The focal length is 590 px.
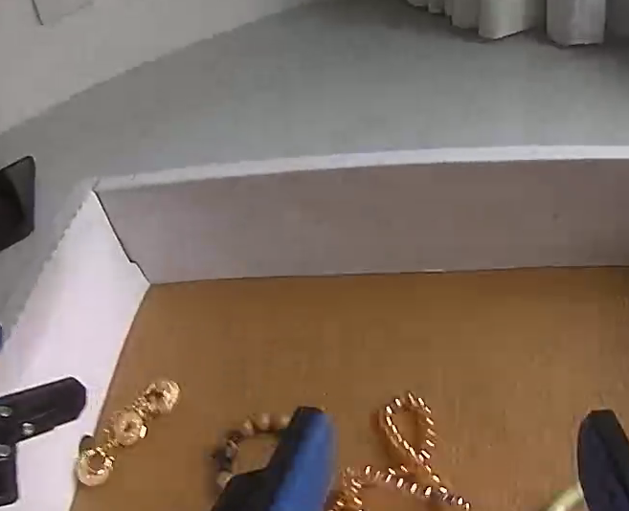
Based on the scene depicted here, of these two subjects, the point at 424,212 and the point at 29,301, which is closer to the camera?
the point at 29,301

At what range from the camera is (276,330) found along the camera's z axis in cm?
39.5

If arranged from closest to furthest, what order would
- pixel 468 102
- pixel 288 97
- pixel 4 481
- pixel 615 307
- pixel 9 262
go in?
1. pixel 4 481
2. pixel 615 307
3. pixel 9 262
4. pixel 468 102
5. pixel 288 97

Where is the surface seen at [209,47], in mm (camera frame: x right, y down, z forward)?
(-163, -297, 811)

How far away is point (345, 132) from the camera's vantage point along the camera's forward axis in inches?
22.65

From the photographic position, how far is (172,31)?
776 mm

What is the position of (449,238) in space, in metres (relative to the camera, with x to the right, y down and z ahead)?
(0.085, -0.011, 0.365)

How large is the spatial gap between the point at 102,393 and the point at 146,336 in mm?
62

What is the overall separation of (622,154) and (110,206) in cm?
32.8

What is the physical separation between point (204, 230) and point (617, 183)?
0.868 ft

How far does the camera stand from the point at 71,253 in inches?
13.76

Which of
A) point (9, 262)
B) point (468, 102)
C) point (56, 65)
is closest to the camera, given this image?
point (9, 262)

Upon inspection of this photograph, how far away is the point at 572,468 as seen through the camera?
0.921 feet

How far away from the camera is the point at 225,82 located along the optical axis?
2.329 ft

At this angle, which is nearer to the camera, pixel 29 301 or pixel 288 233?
pixel 29 301

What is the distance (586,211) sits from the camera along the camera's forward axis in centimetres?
33.1

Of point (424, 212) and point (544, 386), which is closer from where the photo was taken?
point (544, 386)

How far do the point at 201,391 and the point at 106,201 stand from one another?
0.462 feet

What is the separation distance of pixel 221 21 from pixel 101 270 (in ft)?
1.77

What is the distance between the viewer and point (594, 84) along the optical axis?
56.7 cm

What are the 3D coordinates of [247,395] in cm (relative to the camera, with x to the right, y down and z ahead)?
(-4.4, 8.7, 36.2)

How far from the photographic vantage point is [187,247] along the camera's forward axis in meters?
0.41
